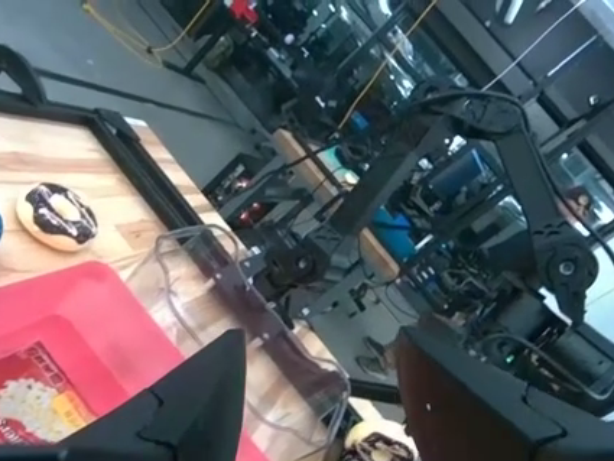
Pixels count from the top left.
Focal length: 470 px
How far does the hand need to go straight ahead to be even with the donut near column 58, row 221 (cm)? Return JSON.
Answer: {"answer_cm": 36.8}
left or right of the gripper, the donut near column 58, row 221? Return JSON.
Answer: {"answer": "left"}
